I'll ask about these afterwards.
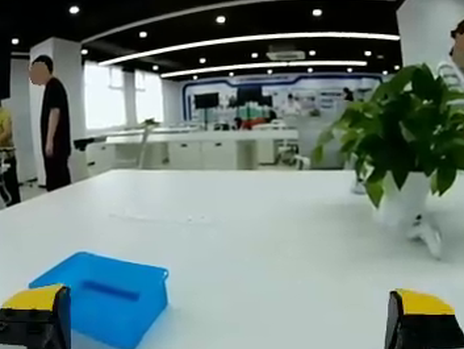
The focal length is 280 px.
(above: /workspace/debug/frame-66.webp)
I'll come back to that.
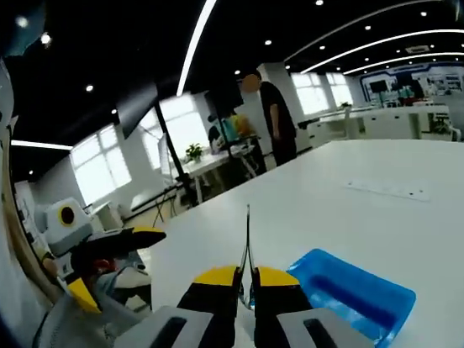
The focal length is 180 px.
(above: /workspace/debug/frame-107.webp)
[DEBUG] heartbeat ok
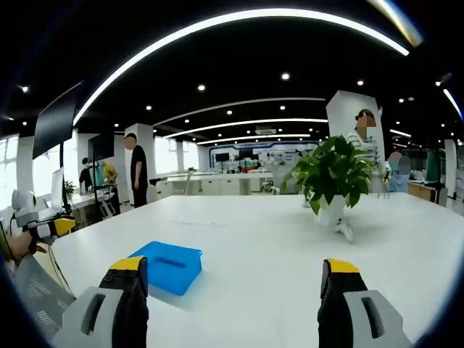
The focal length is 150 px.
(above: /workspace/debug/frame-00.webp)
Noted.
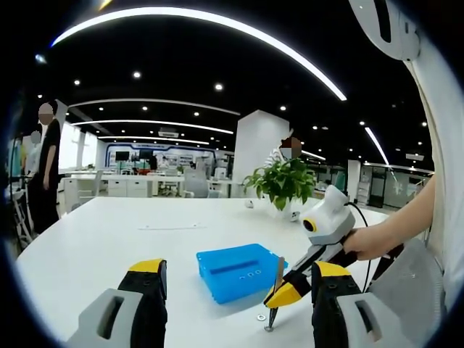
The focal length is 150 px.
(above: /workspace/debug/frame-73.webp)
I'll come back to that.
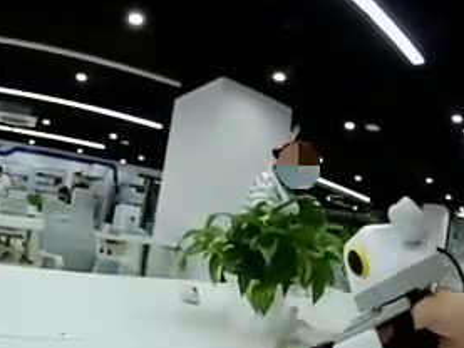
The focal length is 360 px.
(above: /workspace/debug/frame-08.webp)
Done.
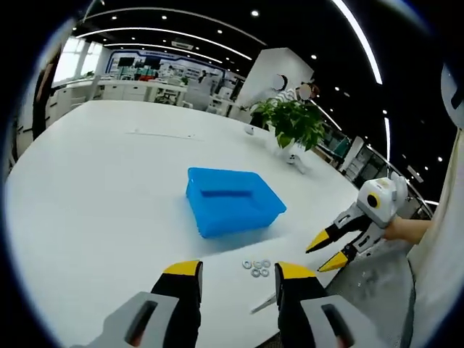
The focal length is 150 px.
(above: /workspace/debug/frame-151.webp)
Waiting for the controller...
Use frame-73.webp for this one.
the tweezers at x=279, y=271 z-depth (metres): 0.2
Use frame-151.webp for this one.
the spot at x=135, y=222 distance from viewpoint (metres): 0.2
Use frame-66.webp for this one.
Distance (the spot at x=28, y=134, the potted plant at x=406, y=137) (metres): 5.0
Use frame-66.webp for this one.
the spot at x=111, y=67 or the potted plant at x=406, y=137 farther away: spot at x=111, y=67
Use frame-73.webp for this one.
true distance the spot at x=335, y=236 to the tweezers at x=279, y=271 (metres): 0.1
